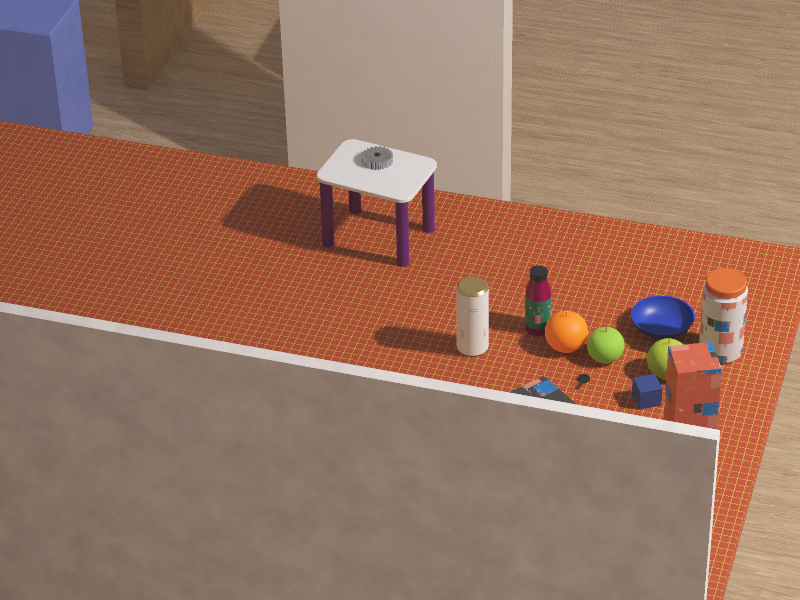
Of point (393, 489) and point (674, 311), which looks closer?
point (393, 489)

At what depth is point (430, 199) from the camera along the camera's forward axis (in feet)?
14.052

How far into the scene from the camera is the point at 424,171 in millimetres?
4222

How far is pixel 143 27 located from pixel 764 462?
196.9 cm

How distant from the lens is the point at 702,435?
3088mm

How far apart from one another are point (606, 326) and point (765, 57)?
225.7 centimetres

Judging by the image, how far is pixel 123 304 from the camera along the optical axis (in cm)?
418.2

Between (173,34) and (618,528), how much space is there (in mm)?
3176

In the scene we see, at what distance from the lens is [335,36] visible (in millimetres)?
5312

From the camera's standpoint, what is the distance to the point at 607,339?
3.995 meters

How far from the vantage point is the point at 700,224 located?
18.152ft

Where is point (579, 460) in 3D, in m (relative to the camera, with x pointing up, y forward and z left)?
(-0.210, 3.170, -0.235)

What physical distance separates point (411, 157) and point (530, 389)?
532 millimetres

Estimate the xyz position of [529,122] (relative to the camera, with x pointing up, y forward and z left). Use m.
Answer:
(0.430, 5.874, -0.314)

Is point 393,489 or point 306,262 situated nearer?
point 393,489

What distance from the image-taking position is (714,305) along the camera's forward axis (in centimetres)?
395.0

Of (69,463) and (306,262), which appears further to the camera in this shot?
(306,262)

